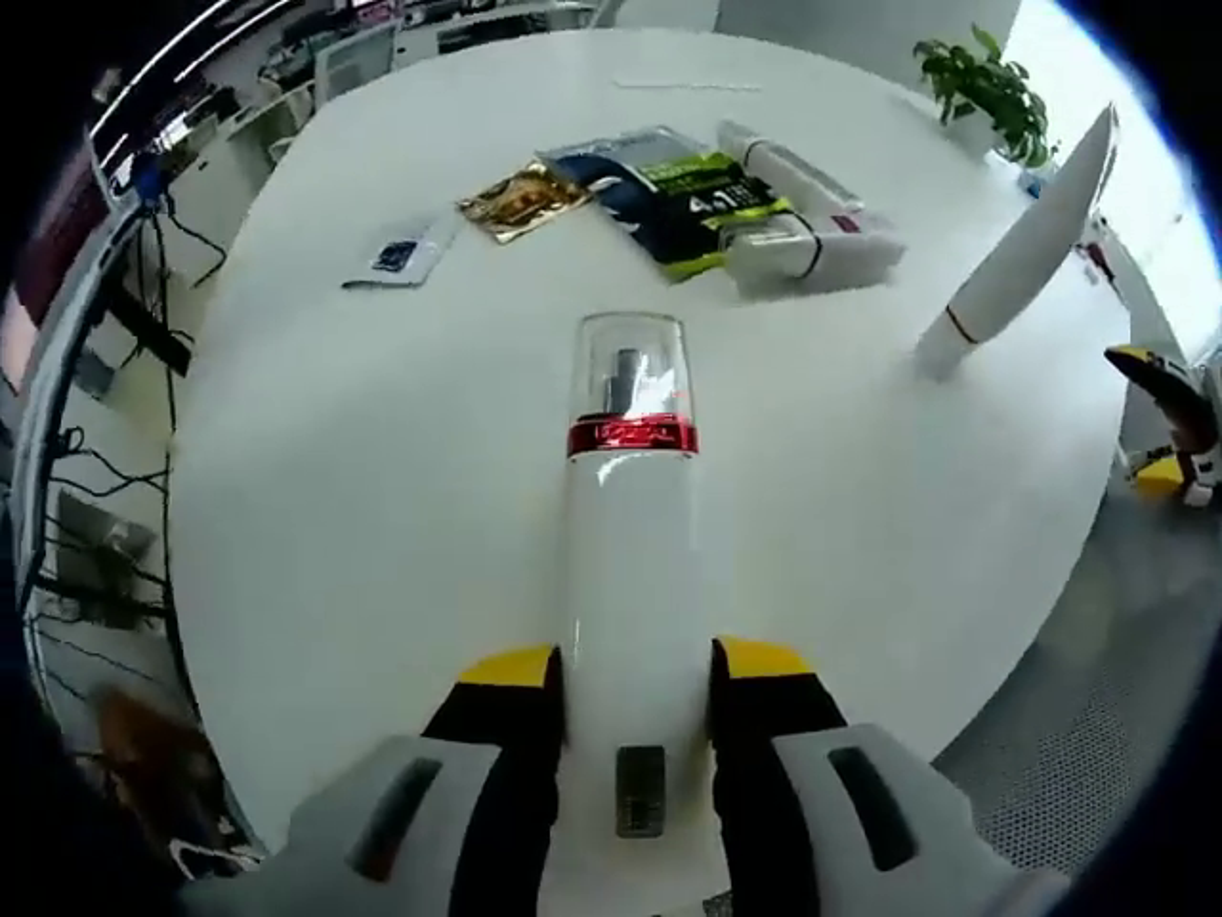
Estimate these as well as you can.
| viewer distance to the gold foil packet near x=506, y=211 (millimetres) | 199 |
